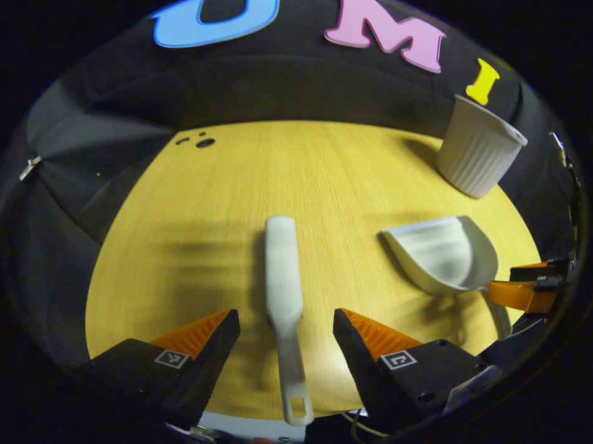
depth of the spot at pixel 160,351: 5.6 cm
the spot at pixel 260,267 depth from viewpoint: 23.2 cm
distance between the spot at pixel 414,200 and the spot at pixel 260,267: 29.6 cm
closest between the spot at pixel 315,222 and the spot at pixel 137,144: The spot at pixel 315,222
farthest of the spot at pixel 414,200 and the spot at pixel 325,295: The spot at pixel 414,200
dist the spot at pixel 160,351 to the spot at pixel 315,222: 25.1 cm
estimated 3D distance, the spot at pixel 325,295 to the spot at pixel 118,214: 40.5 cm
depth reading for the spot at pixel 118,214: 27.3 cm
